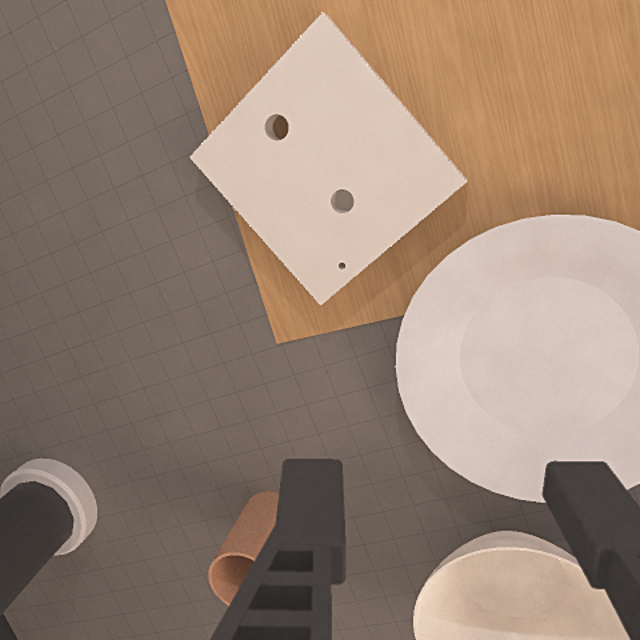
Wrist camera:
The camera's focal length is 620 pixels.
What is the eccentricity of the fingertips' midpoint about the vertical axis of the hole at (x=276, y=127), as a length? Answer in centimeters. 13.6
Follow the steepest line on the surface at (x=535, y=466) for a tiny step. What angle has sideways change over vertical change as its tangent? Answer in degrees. 63
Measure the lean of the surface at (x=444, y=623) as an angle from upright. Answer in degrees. 28
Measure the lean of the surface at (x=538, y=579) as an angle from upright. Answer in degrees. 90
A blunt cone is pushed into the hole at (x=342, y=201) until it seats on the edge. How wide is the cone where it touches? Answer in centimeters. 1.6
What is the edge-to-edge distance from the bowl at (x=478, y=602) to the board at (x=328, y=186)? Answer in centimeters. 19.5
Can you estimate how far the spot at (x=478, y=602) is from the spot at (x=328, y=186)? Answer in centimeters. 34.8
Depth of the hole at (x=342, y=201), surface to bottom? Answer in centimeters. 1.5
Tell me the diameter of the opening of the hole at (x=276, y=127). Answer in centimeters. 1.7
